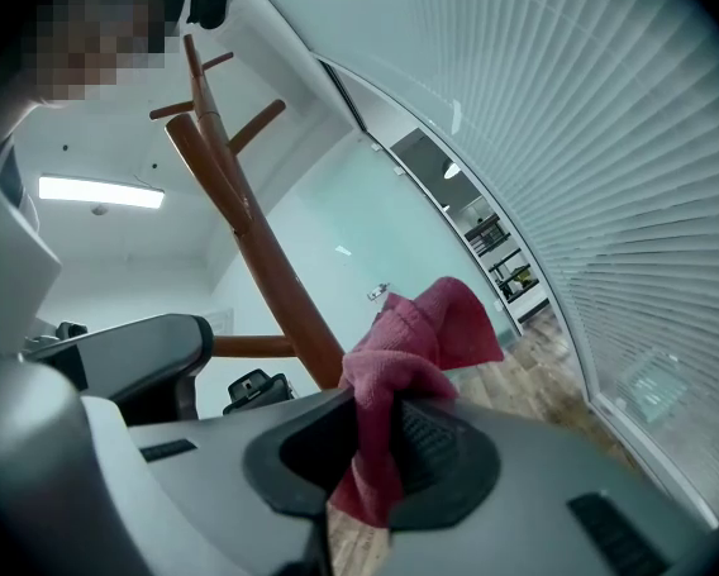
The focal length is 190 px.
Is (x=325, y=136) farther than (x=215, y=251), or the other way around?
(x=215, y=251)

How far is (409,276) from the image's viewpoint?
1338 mm

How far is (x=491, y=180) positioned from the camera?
0.41 meters

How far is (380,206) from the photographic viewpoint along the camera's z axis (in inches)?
54.21

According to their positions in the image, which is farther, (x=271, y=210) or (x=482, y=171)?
(x=271, y=210)

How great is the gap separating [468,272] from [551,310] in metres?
0.71

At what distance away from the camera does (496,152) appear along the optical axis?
31.9 cm

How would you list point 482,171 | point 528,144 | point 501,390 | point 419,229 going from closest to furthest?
point 528,144 < point 482,171 < point 501,390 < point 419,229

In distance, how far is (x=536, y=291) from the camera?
125.3cm

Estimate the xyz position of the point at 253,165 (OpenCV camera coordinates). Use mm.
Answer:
(-1295, -1477, 1959)

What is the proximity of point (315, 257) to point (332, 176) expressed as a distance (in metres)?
0.71

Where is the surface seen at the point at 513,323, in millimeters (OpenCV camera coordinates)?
(1072, 246, 1086)

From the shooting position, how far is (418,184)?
126.6cm

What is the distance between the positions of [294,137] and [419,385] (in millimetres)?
2533

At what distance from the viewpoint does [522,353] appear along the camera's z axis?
89.9 cm

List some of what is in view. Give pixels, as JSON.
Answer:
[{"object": "pole", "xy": [253, 232]}, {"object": "cloth", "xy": [414, 341]}]

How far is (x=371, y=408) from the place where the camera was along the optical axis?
76 millimetres

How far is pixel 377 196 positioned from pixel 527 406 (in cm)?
158.2
